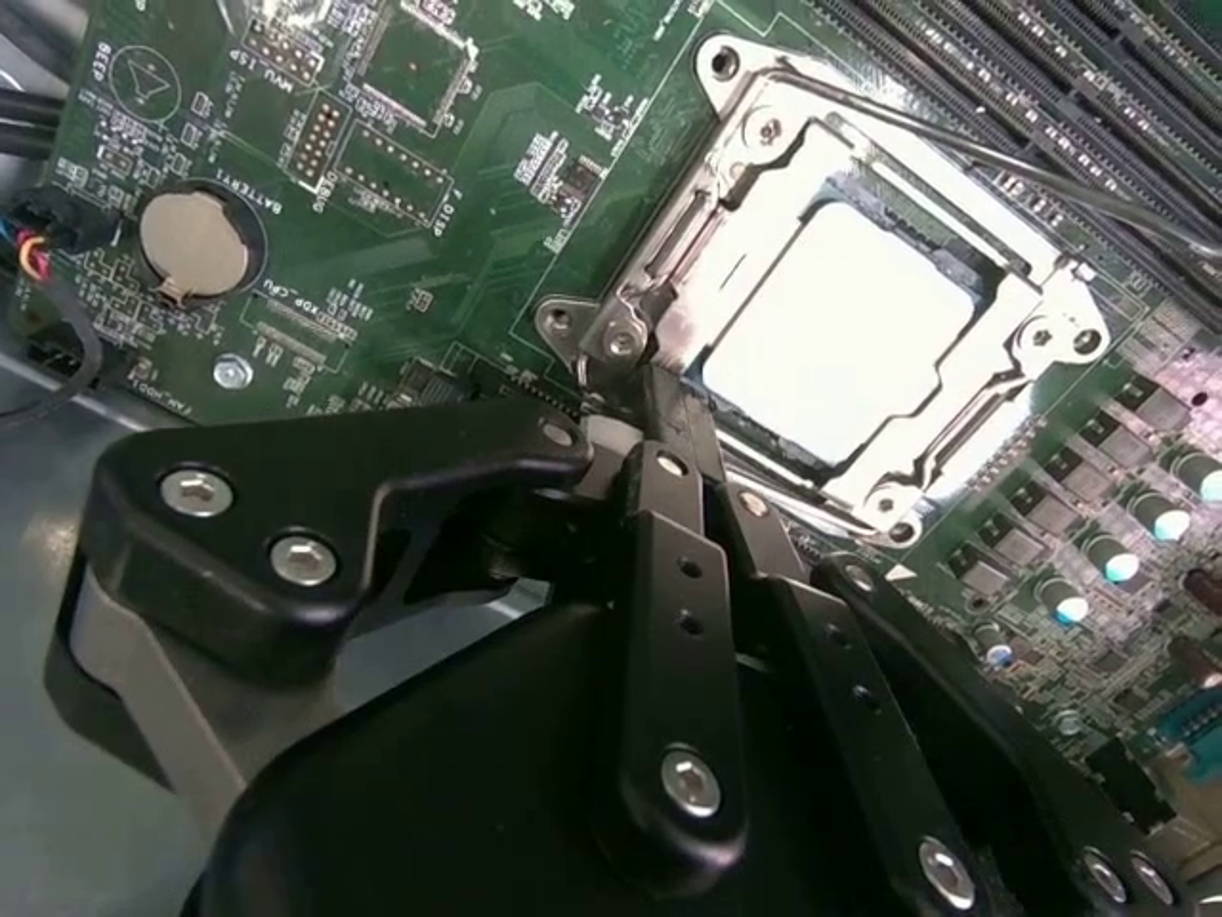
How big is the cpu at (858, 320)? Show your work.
Physical size ≈ 4.4 cm
Edges: (776, 431), (913, 247)
Size in pixels = √((913 − 776)² + (431 − 247)²) = 229 px
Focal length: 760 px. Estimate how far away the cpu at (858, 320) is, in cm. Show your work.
Distance from the camera = focal length × physical size / size in pixels = 760 × 4.4 / 229 = 14.6 cm
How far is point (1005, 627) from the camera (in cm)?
19.4
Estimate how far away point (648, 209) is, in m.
0.146
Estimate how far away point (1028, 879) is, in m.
0.081
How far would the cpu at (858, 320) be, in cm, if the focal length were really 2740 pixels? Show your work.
Distance from the camera = focal length × physical size / size in pixels = 2740 × 4.4 / 229 = 52.6 cm
